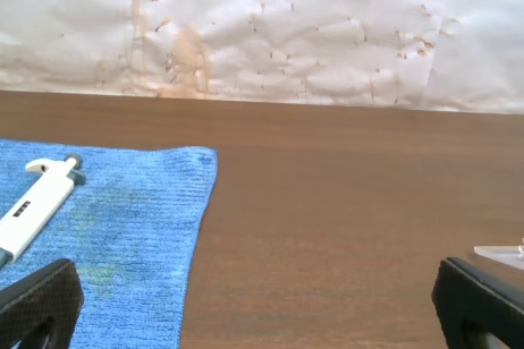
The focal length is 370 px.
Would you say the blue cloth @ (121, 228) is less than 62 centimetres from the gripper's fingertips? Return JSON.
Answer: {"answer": true}
